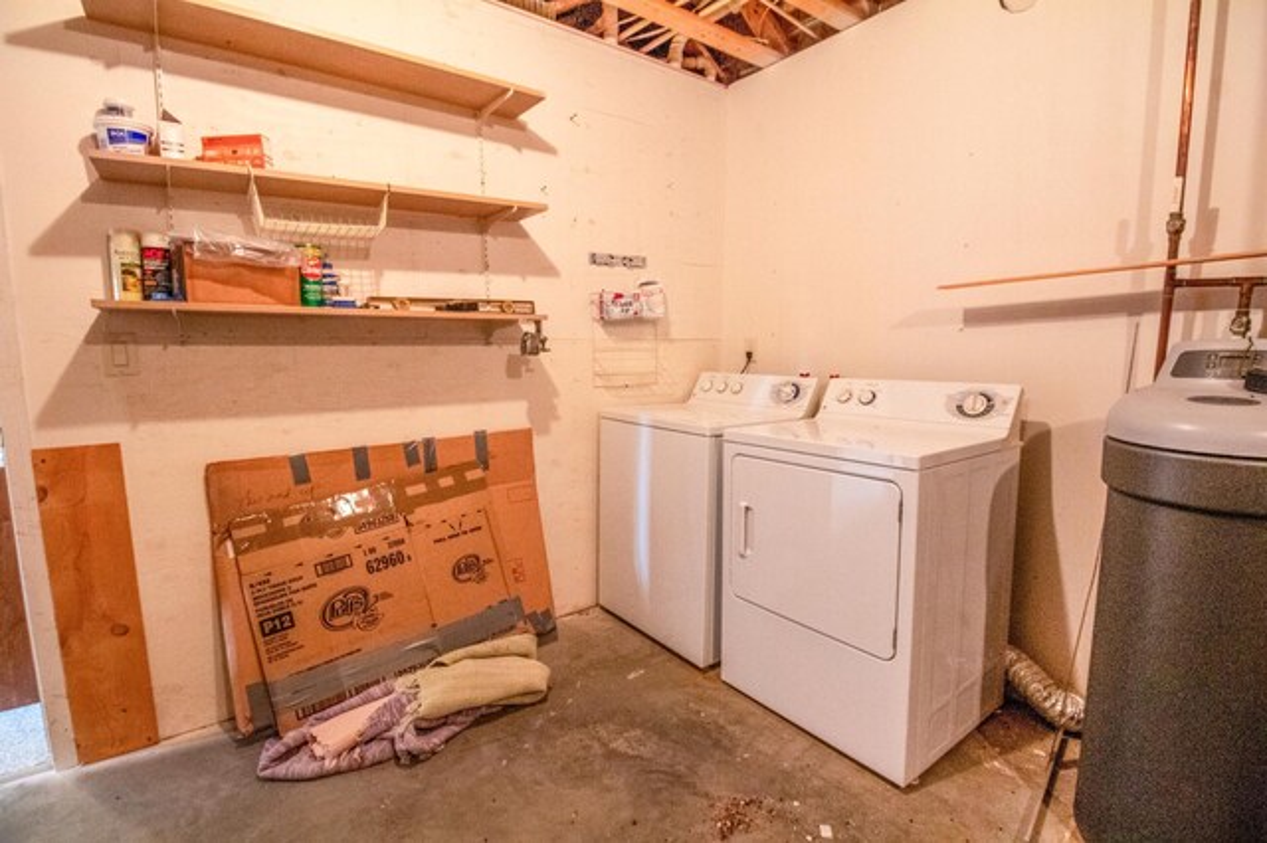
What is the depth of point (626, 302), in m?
2.71
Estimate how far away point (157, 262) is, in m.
1.66
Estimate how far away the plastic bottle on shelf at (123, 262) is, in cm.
164.4
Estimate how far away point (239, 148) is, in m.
1.74
